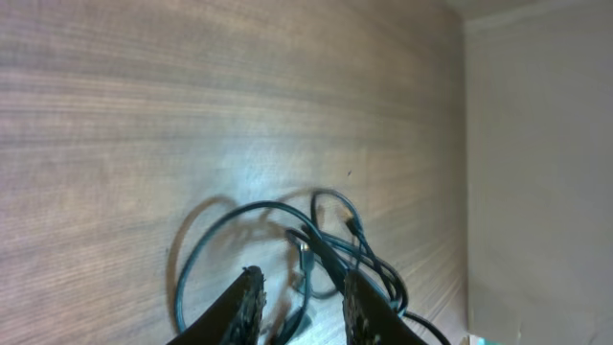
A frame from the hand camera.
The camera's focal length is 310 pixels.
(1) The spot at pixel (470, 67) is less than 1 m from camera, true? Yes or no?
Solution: yes
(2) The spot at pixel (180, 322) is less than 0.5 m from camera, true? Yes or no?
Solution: yes
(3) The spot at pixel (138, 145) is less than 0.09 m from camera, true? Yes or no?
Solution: no
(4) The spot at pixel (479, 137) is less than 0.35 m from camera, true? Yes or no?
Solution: no
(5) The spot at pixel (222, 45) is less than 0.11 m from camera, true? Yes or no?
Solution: no
